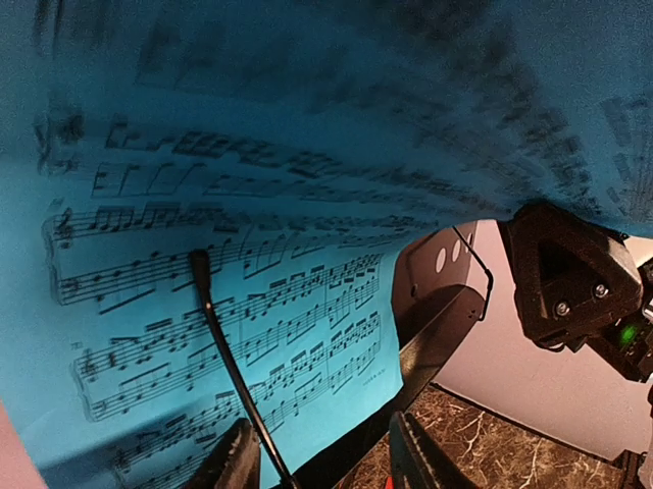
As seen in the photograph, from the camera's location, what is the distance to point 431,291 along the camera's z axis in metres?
0.28

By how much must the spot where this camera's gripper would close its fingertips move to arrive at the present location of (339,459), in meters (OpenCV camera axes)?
(0.009, 0.063, 0.075)

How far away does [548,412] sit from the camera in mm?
694

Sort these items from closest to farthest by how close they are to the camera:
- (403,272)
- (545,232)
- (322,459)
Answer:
(545,232) < (322,459) < (403,272)

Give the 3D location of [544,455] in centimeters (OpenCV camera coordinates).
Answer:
(51.6, 47.8, 58.0)

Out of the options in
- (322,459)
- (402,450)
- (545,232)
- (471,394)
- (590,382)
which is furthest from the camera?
(471,394)

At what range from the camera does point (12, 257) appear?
6.1 cm

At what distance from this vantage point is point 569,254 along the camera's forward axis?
118mm

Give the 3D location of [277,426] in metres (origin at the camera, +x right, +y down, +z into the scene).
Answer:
(-0.018, 0.082, 0.144)

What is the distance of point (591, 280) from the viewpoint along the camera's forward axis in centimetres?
12.0

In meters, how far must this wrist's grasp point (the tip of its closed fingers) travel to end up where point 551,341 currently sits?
0.12

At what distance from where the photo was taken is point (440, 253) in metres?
0.28

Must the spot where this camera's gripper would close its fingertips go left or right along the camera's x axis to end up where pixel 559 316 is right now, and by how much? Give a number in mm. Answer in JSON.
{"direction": "right", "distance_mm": 109}

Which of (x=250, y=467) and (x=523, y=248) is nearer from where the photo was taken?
(x=250, y=467)

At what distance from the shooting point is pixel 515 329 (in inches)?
29.87

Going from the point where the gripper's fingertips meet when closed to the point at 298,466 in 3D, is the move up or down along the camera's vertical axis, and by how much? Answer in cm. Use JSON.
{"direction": "down", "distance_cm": 6.0}

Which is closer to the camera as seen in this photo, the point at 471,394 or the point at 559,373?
the point at 559,373

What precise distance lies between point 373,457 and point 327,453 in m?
0.59

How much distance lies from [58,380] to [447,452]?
0.79 m

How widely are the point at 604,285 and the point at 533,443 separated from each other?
0.78 metres

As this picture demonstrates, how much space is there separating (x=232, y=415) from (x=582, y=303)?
0.16 metres

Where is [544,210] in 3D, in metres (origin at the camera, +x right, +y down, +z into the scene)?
(0.082, -0.013, 0.109)

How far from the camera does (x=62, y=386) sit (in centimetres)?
7.2

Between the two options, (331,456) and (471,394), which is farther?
(471,394)

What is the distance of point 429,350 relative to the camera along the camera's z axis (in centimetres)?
26.0

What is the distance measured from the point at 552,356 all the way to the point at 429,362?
26.43 inches

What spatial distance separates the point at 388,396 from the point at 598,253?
15.7cm
